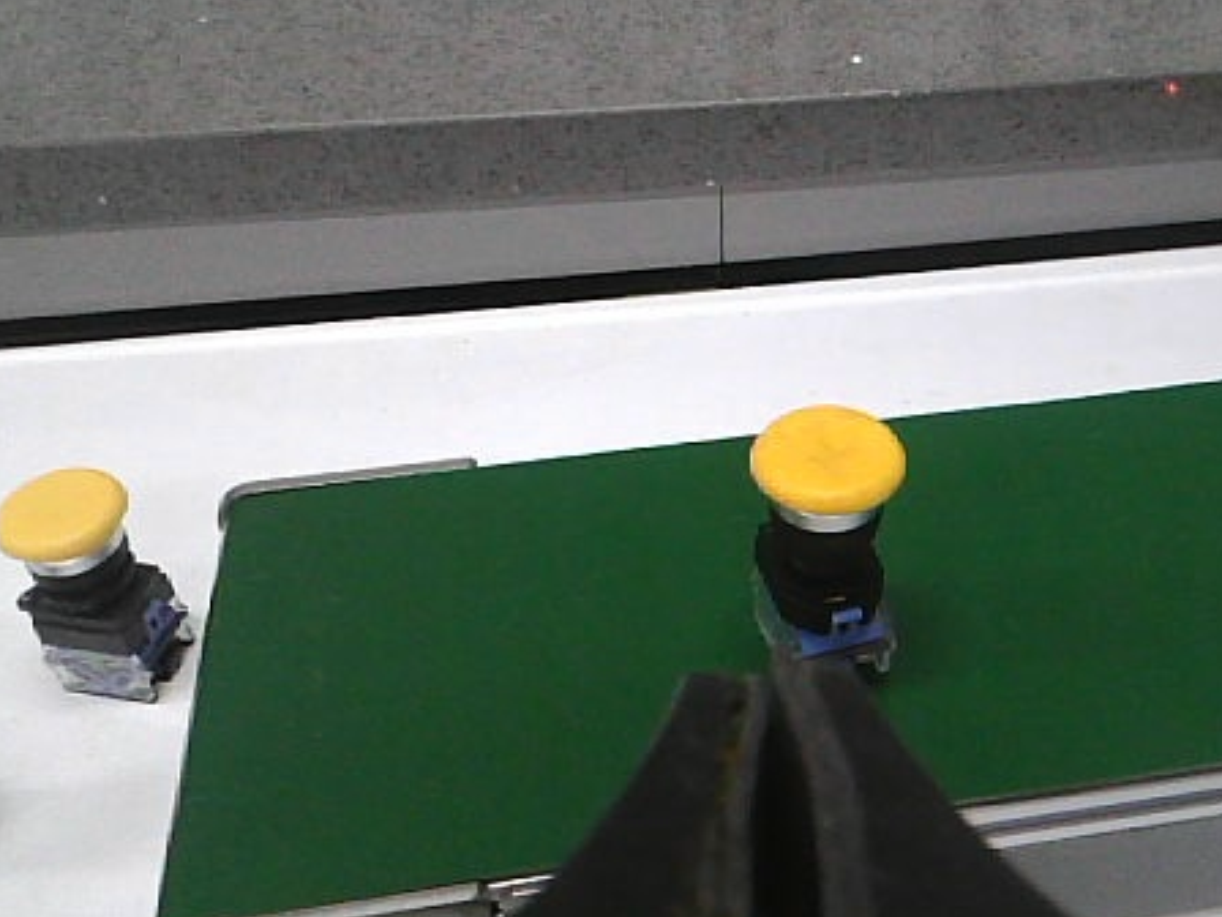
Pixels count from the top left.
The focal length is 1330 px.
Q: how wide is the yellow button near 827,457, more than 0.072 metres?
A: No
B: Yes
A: A
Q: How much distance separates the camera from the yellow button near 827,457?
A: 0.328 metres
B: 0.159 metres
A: A
